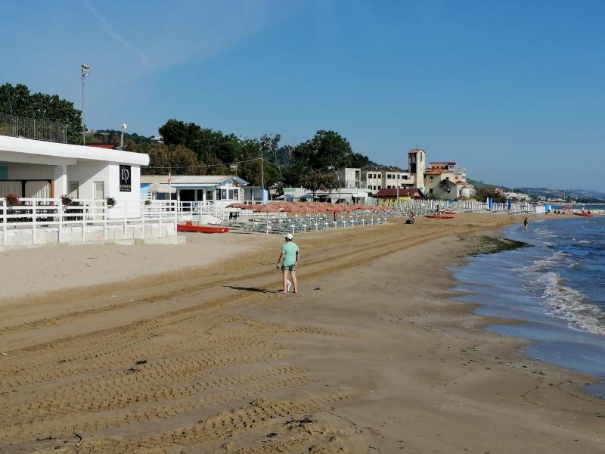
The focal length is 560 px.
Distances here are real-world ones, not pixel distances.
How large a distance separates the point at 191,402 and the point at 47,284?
8.54 meters

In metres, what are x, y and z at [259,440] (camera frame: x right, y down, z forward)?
(-0.38, 1.89, 5.01)

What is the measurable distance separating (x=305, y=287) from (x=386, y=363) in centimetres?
708

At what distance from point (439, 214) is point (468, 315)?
61.1m

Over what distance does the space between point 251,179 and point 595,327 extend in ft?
228

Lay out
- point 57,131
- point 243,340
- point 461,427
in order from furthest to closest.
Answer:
point 57,131 → point 243,340 → point 461,427

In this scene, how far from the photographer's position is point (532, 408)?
6656 millimetres

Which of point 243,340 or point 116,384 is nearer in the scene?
point 116,384

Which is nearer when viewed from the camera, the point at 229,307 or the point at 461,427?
the point at 461,427

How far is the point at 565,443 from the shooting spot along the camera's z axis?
5.55 metres

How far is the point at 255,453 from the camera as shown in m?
4.73

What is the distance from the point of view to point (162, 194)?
51.9 m

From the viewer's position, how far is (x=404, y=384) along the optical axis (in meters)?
7.22

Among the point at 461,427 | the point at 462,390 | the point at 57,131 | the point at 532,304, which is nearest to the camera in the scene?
the point at 461,427

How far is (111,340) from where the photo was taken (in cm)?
864

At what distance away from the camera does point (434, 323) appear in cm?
1174

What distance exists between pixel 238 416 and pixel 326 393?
4.32ft

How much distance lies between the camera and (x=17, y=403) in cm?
580

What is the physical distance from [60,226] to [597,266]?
2238 cm

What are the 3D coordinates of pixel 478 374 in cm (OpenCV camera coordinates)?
(248, 208, 794)

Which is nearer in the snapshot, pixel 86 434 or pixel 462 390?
pixel 86 434

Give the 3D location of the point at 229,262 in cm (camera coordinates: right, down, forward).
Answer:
(-249, 123, 1923)

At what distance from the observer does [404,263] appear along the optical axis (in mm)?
22688
